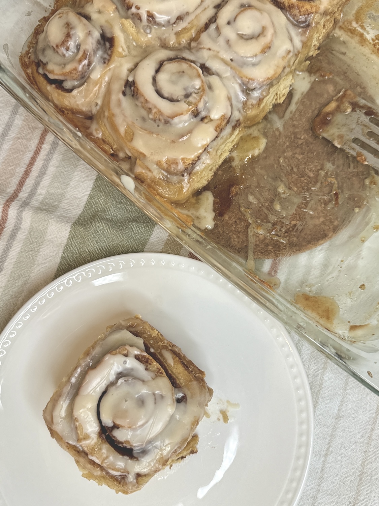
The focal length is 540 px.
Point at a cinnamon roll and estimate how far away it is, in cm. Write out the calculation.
Pixel: (128, 407)
Edges: (86, 477), (167, 342)
Size in pixels = √((167 − 86)² + (477 − 342)²) = 157 px
Real size ≈ 8.3 cm
Depth = focal length × real size / size in pixels = 540 × 8.3 / 157 = 28.5 cm
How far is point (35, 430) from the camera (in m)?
0.307
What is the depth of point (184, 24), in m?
0.270
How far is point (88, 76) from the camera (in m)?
0.260
